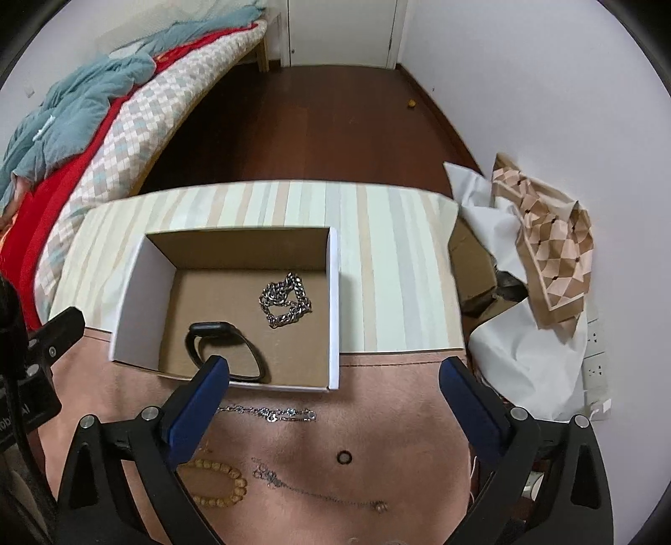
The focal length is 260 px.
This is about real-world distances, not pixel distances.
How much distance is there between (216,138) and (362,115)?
0.748m

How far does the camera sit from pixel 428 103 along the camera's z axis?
3.932 ft

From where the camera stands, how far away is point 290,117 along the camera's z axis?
1.097 meters

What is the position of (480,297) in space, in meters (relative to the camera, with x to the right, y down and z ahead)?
(0.373, 0.031, 0.581)

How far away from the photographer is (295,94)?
1227 millimetres

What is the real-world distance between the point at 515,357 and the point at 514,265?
232mm

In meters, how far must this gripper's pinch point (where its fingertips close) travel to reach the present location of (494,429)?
0.086

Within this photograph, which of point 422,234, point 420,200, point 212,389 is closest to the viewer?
point 212,389

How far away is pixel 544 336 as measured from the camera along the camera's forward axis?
47.0 cm

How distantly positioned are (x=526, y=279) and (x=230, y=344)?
645 mm

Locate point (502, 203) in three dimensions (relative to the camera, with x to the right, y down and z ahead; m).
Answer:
(0.468, -0.227, 0.583)

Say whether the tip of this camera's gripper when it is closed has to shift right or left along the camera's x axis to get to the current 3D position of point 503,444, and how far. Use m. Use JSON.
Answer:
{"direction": "right", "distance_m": 0.050}

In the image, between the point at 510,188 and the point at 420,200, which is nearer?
the point at 420,200

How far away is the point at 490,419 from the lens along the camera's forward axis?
0.062 m

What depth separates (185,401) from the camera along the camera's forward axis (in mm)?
70

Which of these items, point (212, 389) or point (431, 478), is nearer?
point (212, 389)

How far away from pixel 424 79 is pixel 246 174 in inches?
51.18

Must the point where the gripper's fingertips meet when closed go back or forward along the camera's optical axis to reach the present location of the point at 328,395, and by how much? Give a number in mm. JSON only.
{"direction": "forward", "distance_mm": 77}

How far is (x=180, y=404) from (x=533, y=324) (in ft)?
2.229

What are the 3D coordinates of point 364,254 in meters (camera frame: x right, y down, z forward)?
(0.032, -0.032, 0.265)

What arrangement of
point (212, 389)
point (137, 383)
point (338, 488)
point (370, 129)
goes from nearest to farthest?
point (212, 389), point (338, 488), point (137, 383), point (370, 129)

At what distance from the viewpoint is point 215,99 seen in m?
1.216

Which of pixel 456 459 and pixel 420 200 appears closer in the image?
pixel 456 459

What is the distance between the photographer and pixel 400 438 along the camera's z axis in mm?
192

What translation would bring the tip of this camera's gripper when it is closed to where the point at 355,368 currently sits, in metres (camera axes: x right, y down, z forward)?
(0.018, 0.036, 0.088)

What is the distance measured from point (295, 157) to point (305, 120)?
1.077 ft

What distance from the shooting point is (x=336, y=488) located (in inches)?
6.72
